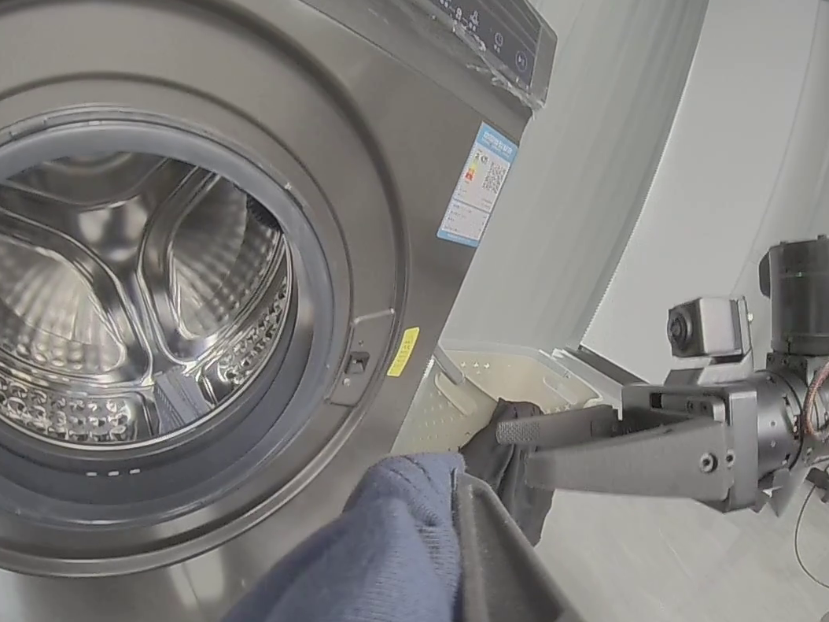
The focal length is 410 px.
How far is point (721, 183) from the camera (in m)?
2.023
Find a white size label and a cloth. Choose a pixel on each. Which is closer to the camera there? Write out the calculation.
White size label: at (492, 153), depth ≈ 37.1 cm
Cloth: at (492, 464), depth ≈ 63.3 cm
Depths: 37.1 < 63.3
Closer to the camera: white size label
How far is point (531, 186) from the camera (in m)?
1.412
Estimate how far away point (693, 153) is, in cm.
212.7
